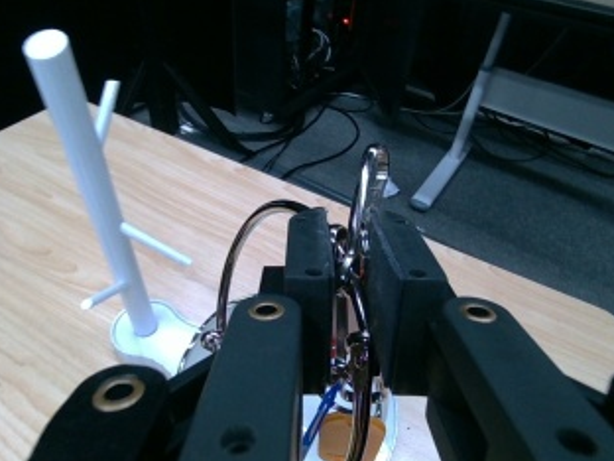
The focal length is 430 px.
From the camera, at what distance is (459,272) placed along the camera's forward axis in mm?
452

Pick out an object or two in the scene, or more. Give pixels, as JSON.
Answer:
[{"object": "key ring", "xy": [355, 253]}]

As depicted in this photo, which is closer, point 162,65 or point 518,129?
point 162,65

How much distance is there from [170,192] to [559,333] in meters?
0.452

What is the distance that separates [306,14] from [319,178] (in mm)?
632

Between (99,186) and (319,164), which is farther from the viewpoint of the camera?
(319,164)

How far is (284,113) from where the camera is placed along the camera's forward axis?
67.82 inches

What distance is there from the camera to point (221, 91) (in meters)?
1.704

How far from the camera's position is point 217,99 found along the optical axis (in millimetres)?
1728

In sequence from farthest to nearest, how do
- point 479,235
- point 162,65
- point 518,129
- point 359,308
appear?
point 518,129 > point 162,65 > point 479,235 > point 359,308

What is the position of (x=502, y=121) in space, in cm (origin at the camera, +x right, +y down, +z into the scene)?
(85.1, -47.5, 184.1)

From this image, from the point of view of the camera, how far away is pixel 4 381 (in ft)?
1.157

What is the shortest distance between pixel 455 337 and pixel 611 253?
5.295 feet

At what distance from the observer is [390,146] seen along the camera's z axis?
68.00 inches

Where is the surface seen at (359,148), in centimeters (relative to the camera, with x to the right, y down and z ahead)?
(21.0, -32.7, 171.2)

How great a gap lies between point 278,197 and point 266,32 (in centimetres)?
116.8

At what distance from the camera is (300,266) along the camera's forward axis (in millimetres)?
83

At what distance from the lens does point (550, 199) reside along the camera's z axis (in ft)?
5.015
